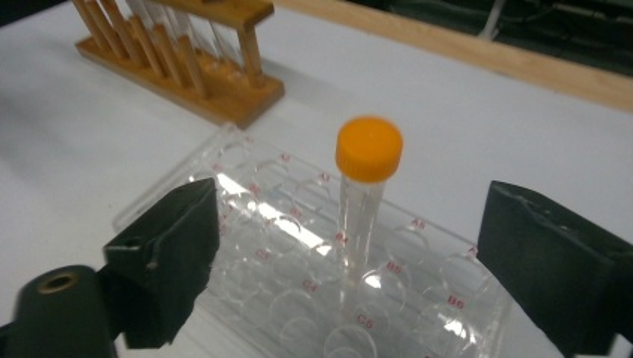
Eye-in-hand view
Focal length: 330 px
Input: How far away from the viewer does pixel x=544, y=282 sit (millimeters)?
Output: 70 mm
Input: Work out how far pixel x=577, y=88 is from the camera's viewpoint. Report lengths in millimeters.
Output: 336 mm
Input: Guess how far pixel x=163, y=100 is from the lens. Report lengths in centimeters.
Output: 31.0 cm
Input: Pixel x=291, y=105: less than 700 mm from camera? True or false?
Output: True
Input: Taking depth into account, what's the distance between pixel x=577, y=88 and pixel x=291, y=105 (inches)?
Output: 11.7 in
